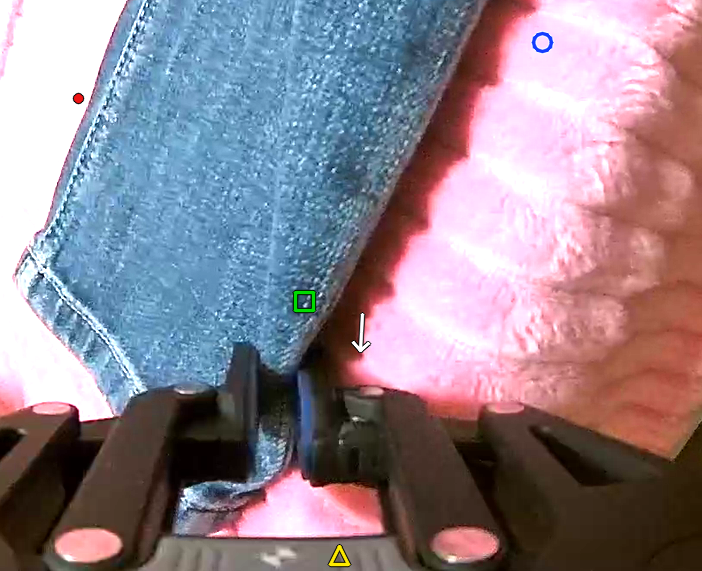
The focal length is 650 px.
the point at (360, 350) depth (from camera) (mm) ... 135
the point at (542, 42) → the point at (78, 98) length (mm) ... 218
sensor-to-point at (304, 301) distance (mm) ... 134
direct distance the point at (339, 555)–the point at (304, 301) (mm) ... 72
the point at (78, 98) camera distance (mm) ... 260
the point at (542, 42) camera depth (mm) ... 115
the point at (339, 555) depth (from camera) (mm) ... 68
